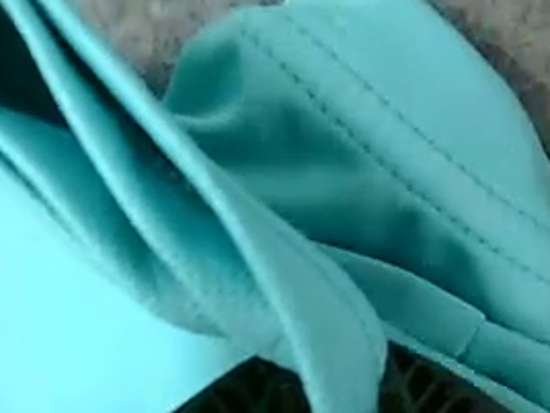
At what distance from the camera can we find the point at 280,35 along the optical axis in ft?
0.512

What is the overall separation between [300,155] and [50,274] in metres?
0.050

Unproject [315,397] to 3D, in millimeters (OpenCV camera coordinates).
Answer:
(5, 24, 115)

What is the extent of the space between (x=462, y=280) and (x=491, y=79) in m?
0.038

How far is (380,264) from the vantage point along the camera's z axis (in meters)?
0.156

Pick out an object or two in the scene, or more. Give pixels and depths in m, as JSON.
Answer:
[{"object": "teal shirt", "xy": [62, 348], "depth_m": 0.172}]

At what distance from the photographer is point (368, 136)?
15.6cm

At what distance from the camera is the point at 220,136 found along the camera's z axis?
0.522 ft

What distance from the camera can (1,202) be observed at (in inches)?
6.70

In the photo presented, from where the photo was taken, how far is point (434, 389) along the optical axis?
0.116m

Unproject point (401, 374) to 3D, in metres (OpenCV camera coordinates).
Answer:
(0.017, 0.023, 0.123)

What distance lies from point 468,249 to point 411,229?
11mm

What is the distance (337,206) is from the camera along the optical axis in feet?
0.522

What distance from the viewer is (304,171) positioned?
159mm
